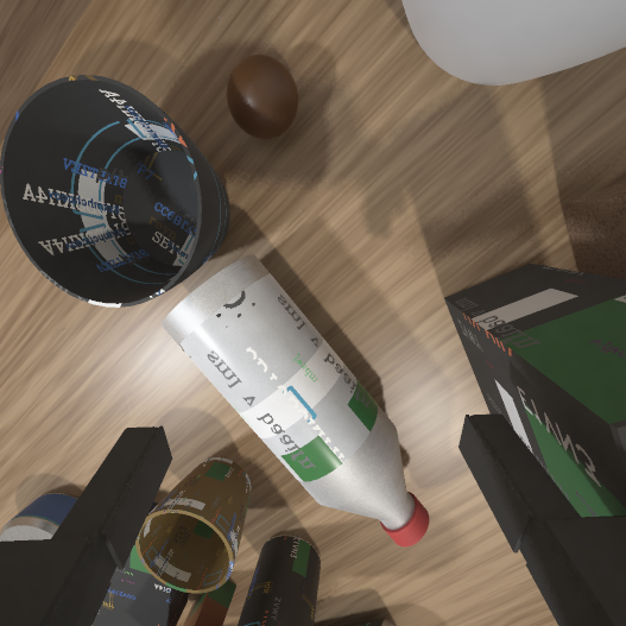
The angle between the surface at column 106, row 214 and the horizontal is 76°.
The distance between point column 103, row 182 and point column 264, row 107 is 119mm.
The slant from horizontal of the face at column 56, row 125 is 81°.
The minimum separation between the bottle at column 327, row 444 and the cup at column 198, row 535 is 57mm.
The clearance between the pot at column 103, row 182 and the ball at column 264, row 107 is 26mm.
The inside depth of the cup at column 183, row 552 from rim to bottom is 59mm.
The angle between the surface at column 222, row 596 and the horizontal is 90°.
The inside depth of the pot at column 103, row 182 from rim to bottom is 67mm.
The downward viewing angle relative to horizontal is 74°.
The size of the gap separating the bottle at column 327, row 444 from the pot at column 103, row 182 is 9mm.
